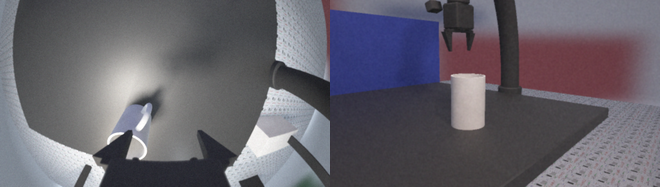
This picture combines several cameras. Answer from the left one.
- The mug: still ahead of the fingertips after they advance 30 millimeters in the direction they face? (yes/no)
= Yes.
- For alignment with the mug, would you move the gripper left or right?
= left
